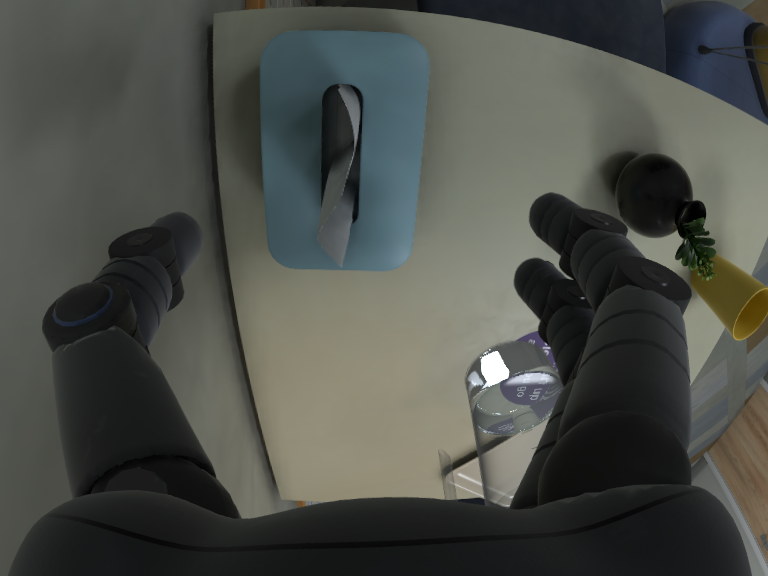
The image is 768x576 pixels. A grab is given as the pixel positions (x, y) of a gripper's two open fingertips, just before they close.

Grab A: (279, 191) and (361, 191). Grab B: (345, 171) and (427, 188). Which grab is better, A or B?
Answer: B

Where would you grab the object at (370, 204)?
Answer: [[255, 148], [340, 148]]

